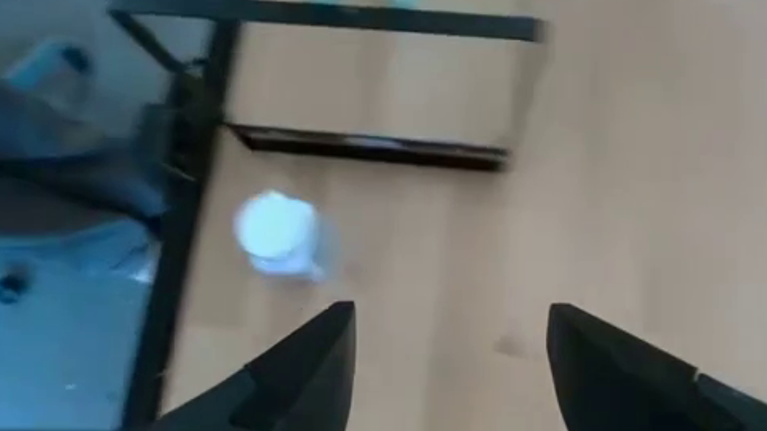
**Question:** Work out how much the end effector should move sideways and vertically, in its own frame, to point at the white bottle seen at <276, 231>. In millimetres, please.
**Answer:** left by 87 mm, down by 51 mm

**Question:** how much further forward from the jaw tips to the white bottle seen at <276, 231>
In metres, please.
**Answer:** 0.192 m

